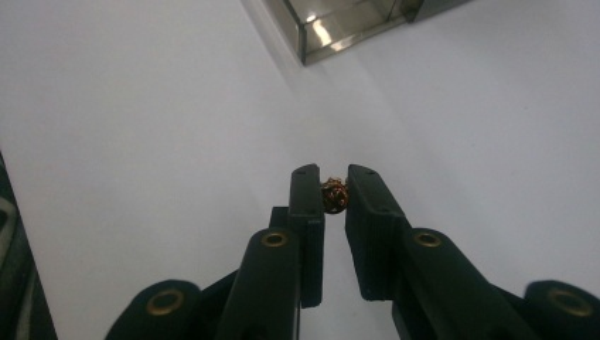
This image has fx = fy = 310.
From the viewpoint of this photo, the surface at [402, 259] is 7.0 cm away.
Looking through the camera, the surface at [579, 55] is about 21.1 cm away.
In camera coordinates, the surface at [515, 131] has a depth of 19.1 cm.
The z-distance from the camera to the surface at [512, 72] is 20.3 cm.
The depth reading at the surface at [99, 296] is 14.6 cm.
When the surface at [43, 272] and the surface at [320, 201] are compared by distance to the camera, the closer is the surface at [320, 201].
